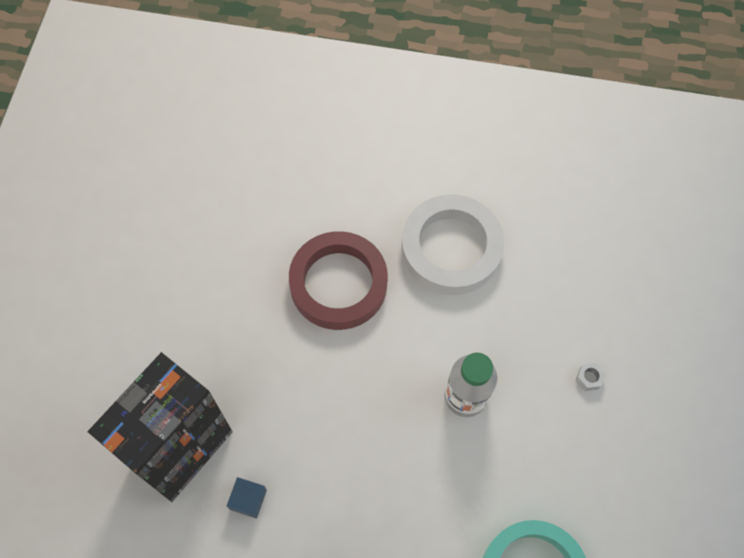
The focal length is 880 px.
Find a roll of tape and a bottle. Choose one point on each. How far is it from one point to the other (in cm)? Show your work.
Roll of tape: pixel (327, 248), depth ≈ 97.8 cm
Bottle: pixel (470, 384), depth ≈ 84.6 cm
Gap in the image plane ≈ 19.9 cm
Depth gap = 97.8 − 84.6 = 13.2 cm
Straight-line distance = √(gap in the image plane² + depth gap²) = √(19.9² + 13.2²) = 23.9 cm
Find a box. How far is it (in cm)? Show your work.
Position in the image: (163, 427)
Edge pixels: (128, 468), (201, 384)
Span in pixels = √((201 − 128)² + (468 − 384)²) = 111 px
Actual span ≈ 9.2 cm
Distance from the camera = focal length × actual span / span in pixels = 880 × 9.2 / 111 = 72.9 cm
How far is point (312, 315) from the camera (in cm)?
94.1
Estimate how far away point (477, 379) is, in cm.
83.5
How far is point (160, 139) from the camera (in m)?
1.053
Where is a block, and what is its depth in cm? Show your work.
Position in the image: (246, 497)
Edge pixels: (231, 492), (262, 502)
Span in pixels = √((262 − 231)² + (502 − 492)²) = 33 px
Actual span ≈ 3.2 cm
Distance from the camera = focal length × actual span / span in pixels = 880 × 3.2 / 33 = 85.3 cm
